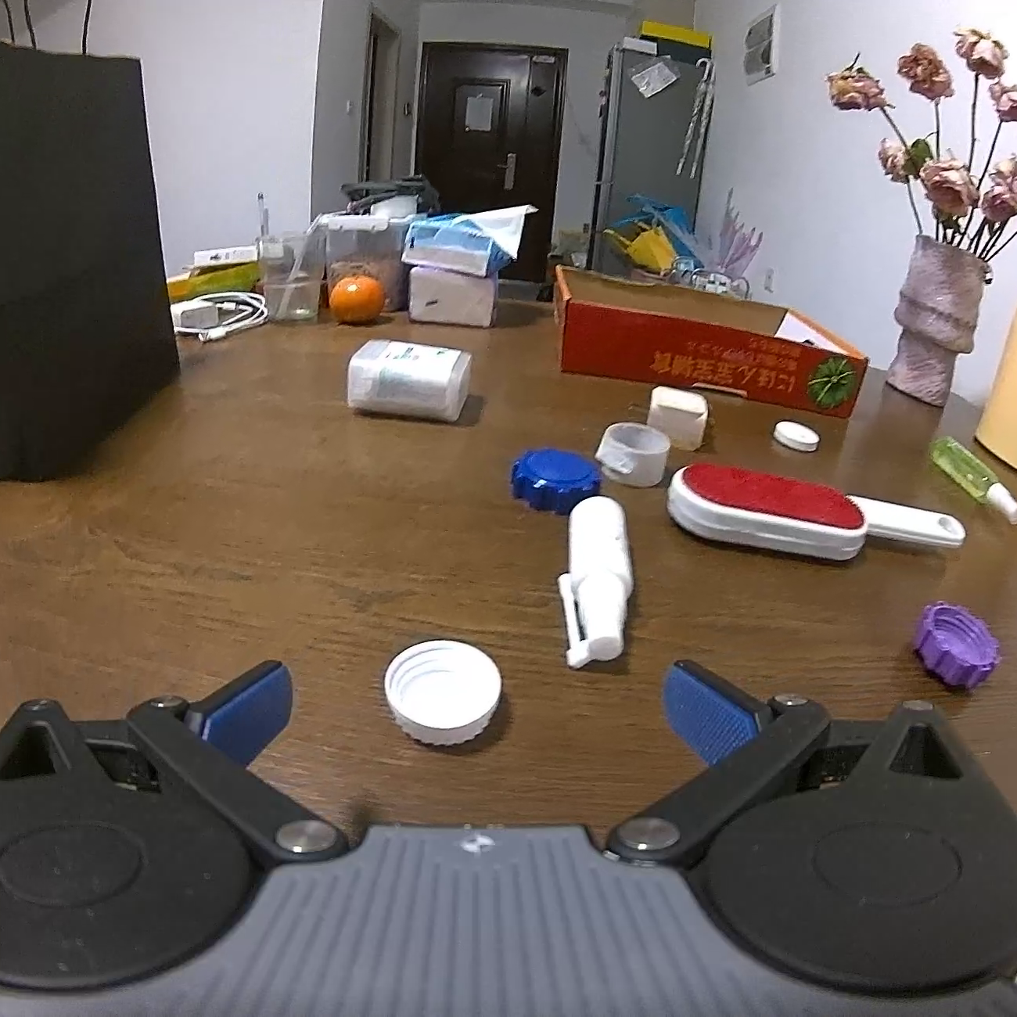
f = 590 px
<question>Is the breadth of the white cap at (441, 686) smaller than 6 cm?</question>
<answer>yep</answer>
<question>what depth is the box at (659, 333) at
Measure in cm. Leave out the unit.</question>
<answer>50.5</answer>
